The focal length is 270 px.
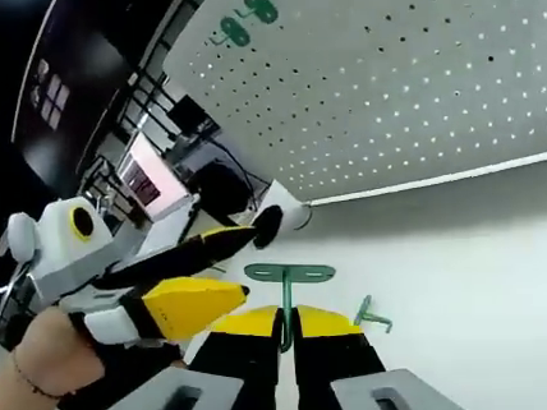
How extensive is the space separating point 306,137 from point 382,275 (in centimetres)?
21.7

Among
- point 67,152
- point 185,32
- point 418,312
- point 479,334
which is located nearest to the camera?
point 479,334

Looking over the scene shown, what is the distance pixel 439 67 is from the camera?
20.4 cm

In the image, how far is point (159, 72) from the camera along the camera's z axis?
422.8 centimetres

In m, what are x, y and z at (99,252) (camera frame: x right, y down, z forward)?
(-0.136, 0.040, 0.178)

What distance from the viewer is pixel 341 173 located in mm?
408

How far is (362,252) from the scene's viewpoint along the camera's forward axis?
36.2 centimetres

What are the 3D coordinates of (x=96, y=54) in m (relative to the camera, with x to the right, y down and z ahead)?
(-0.397, -0.318, 0.431)

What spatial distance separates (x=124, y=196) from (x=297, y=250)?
4325 millimetres

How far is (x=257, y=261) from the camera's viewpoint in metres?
0.536

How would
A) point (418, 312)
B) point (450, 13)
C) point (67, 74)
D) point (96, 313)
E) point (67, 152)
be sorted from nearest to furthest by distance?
point (96, 313), point (450, 13), point (418, 312), point (67, 74), point (67, 152)

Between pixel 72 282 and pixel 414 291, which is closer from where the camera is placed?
pixel 72 282

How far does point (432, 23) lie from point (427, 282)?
0.269 m

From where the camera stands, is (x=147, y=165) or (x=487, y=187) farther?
(x=147, y=165)

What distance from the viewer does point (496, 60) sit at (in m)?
0.162

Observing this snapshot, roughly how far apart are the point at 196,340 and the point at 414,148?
530 millimetres

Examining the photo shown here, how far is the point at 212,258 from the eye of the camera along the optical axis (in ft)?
0.746

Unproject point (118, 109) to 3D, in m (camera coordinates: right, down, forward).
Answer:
(-0.371, -0.217, 0.534)

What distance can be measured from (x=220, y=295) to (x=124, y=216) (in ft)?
15.583

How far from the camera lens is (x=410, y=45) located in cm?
20.1

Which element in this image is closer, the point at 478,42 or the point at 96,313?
the point at 96,313

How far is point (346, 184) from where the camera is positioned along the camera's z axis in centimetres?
42.5

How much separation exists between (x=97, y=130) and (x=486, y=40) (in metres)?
0.761
